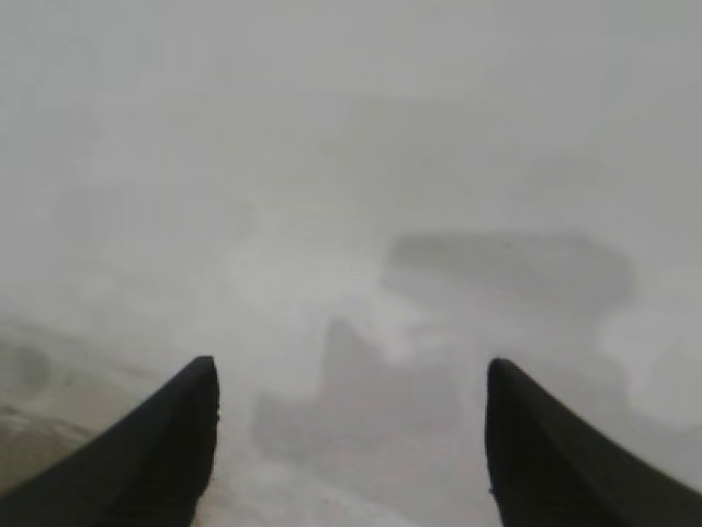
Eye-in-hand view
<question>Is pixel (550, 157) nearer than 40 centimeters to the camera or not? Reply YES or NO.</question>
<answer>YES</answer>
